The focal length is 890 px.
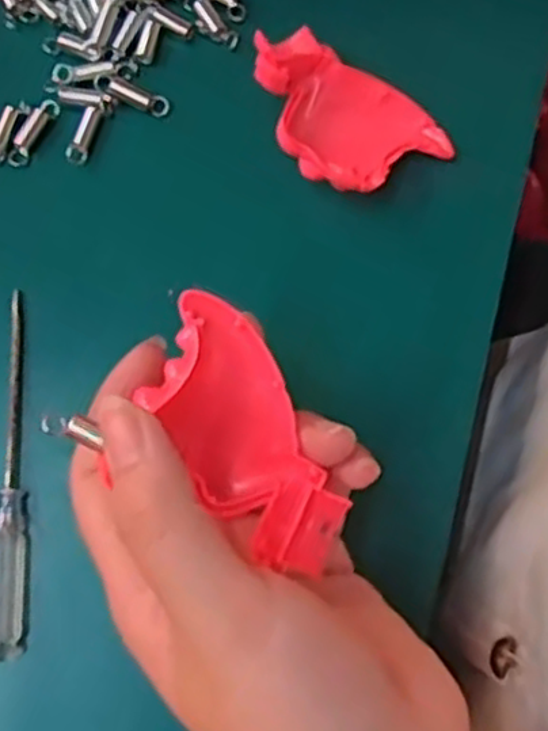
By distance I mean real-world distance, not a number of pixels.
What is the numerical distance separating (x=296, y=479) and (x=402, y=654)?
53 mm

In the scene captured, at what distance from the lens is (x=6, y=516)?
29.0cm

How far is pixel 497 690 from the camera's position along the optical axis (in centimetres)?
30.1

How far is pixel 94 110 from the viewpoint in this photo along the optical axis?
0.320 metres

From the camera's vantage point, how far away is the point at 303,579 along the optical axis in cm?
24.2

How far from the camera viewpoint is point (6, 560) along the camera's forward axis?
0.290 meters

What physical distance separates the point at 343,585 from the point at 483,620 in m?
0.082

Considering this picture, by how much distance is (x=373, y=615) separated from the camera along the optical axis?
245mm

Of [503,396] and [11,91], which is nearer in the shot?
[11,91]

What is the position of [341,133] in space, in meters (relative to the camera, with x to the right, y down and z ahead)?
(0.024, -0.084, 0.320)

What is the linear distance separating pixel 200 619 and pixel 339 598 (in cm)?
5.8

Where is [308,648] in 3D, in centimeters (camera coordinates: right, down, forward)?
(0.8, 6.3, 20.4)

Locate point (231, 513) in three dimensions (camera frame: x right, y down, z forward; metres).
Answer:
(-0.012, 0.042, 0.256)

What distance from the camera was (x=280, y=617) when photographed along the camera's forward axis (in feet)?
0.664

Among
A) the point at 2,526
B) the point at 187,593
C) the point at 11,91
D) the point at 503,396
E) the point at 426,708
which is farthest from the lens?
the point at 503,396

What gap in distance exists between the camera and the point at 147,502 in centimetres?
19.9

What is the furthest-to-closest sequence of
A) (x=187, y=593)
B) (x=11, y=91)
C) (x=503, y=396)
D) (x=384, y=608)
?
(x=503, y=396)
(x=11, y=91)
(x=384, y=608)
(x=187, y=593)

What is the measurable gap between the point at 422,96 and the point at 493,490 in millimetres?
151

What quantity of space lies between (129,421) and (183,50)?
181 millimetres

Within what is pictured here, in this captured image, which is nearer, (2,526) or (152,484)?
(152,484)

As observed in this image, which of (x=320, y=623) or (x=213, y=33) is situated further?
(x=213, y=33)

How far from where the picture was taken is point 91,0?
1.070 ft

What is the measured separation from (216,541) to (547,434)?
0.514ft
